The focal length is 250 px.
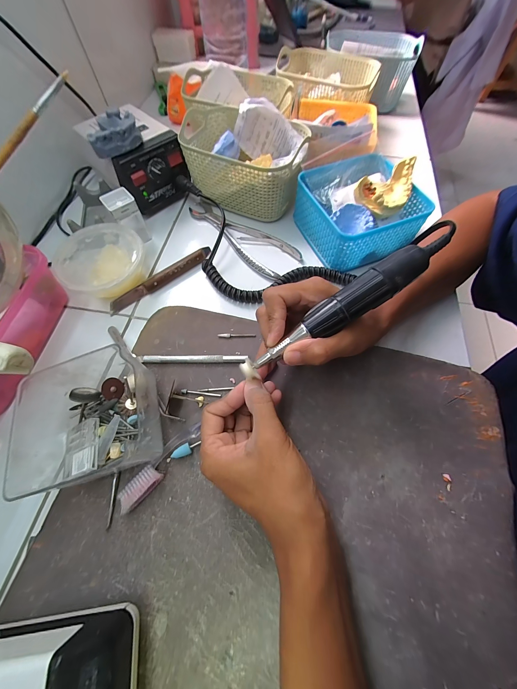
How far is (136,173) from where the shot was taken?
33.3 centimetres

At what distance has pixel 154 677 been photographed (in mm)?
177

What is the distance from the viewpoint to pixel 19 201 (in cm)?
42.6

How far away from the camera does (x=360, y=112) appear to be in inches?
16.47

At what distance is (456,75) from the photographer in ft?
3.66

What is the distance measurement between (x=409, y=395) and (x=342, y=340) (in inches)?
4.80

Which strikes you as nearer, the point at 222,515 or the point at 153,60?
the point at 222,515

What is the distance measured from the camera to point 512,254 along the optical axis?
10.61 inches

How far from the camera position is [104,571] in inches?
7.98

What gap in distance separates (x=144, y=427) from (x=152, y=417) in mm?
11

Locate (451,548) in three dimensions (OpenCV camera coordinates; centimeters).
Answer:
(15.7, 16.5, 20.5)

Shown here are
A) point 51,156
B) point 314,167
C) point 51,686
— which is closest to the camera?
point 51,686

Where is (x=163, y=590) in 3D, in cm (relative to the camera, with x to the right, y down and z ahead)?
(-7.4, 19.2, 19.7)

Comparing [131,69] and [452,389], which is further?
[131,69]

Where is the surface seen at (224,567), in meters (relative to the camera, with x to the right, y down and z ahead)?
(-0.027, 0.180, 0.202)

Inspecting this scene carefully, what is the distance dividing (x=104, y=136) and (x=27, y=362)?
0.932 feet

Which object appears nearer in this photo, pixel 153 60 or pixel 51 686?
pixel 51 686

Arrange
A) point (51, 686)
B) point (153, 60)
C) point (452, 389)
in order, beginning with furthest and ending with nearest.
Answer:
point (153, 60) → point (452, 389) → point (51, 686)

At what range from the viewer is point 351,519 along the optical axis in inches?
8.53

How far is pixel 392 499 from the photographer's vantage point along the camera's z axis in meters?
0.22

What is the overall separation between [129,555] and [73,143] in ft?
1.93

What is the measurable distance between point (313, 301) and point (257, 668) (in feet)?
0.89

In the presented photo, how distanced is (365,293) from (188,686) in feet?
1.00
